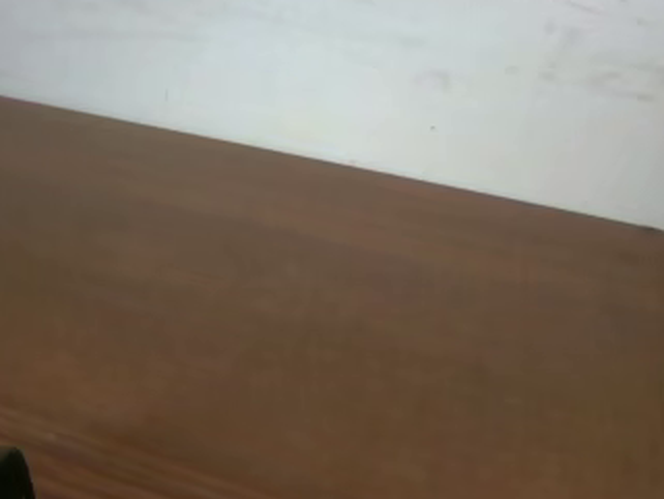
The surface at column 518, row 396 appears at a camera distance of 37.8 centimeters.
The z-distance from the camera to the surface at column 365, row 340 is 41.0 centimeters.
Comparing the surface at column 11, row 276 with the surface at column 216, row 413, the object at greater depth is the surface at column 11, row 276.
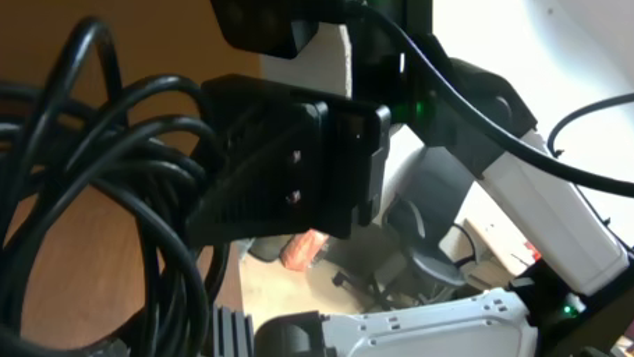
The surface at column 507, row 173 appears at a camera distance of 32.3 centimeters.
The z-distance from the camera to the surface at column 470, row 11 is 273.1 centimeters.
Comparing the surface at column 495, row 101 with the surface at column 98, row 218, the object at greater depth is the surface at column 98, row 218.
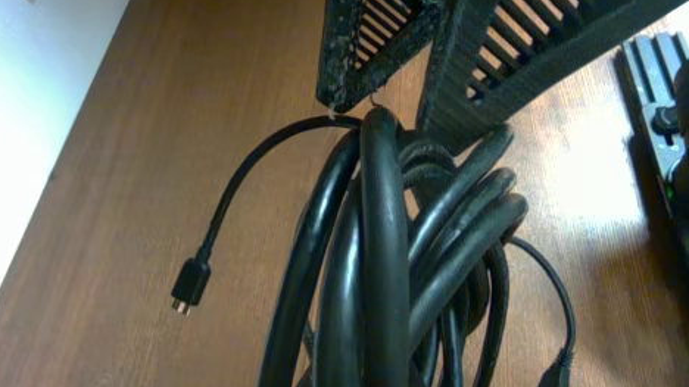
The surface at column 24, row 337 appears at a camera distance of 55.1 centimeters.
The z-distance from the camera to the surface at column 39, row 18 is 70.1 centimeters.
Comparing the surface at column 647, row 359 with the surface at column 566, row 243, the object at greater depth is the surface at column 566, row 243.
